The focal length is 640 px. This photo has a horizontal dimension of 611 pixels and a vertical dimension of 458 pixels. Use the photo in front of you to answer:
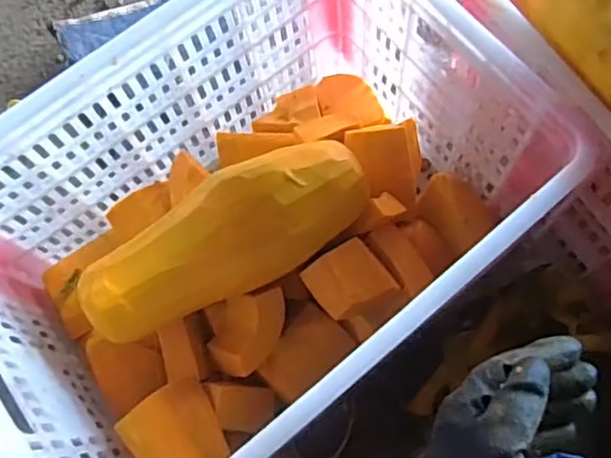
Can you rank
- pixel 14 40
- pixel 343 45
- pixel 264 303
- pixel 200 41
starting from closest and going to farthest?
pixel 200 41 → pixel 264 303 → pixel 343 45 → pixel 14 40

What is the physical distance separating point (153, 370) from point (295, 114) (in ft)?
1.10

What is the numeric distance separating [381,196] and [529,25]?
0.815 feet

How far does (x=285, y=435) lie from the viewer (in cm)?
45.6

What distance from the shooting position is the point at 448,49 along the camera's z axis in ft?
1.84

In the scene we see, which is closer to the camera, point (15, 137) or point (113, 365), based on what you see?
point (15, 137)

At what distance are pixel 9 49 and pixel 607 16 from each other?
757 millimetres

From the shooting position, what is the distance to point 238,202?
595 mm

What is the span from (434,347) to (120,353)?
34.1cm

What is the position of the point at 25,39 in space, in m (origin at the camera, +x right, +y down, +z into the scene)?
(-0.387, -0.264, 0.872)

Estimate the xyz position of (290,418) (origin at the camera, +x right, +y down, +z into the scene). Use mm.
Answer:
(-10, 132, 458)

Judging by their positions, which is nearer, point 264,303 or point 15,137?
point 15,137

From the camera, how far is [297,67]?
750 mm

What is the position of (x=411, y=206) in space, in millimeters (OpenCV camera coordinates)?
(120, -27, 712)

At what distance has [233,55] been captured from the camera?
65.0 centimetres

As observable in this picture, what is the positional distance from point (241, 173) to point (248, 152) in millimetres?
116

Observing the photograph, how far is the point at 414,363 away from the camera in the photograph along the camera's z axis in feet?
2.35

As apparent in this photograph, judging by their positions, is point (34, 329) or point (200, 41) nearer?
point (200, 41)

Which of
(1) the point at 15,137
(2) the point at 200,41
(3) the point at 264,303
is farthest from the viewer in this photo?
(3) the point at 264,303

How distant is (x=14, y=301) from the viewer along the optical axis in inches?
25.93

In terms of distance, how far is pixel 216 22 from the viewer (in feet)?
1.93

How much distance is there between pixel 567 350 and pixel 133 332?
15.30 inches

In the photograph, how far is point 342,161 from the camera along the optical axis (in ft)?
2.06
